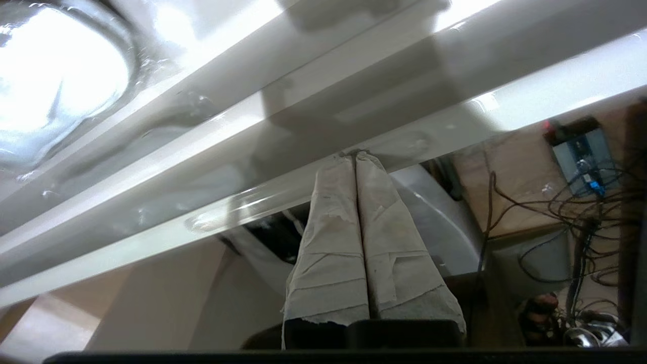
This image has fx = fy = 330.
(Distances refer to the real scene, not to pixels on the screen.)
Can you measure the spot at (588, 267) to the spot at (601, 114)? Tell me briefly. -> Close to 52 centimetres.
The spot at (537, 254) is how far from the spot at (425, 173)? Tell me briefly. -> They're about 62 centimetres apart.
How far is the spot at (425, 173) from me, looking through this camera? Tell me briefly. -> I'd estimate 61 centimetres.
quick q: the spot at (537, 254) under 200 centimetres from the cam? Yes or no? -> Yes.
Which has the larger distance to the camera, the spot at (588, 267) or the spot at (601, 114)? Tell me briefly. -> The spot at (588, 267) sits farther back.
In terms of depth, which comes first from the camera: the spot at (279, 273) or the spot at (445, 176)? Tell me briefly. -> The spot at (445, 176) is closer to the camera.
